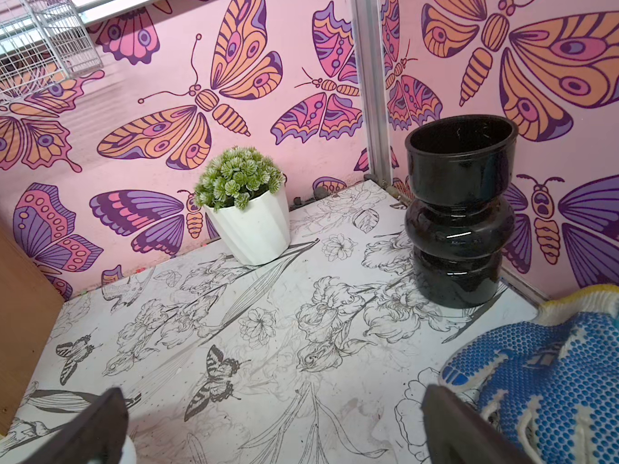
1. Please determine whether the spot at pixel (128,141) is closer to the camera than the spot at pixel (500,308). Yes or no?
no
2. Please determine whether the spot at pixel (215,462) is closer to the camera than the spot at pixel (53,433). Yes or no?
yes
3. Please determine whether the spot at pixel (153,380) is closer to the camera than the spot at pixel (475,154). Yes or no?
no
